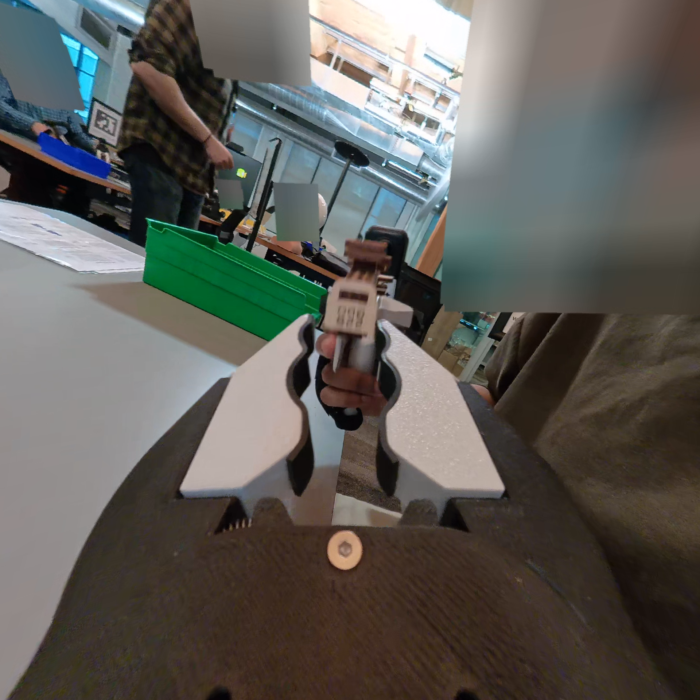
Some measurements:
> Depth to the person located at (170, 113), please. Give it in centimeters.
117.3
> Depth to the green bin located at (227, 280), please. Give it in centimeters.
47.4
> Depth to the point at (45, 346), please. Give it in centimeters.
25.7
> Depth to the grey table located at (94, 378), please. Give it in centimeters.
24.6
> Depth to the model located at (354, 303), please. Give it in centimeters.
9.6
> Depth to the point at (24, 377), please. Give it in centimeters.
21.6
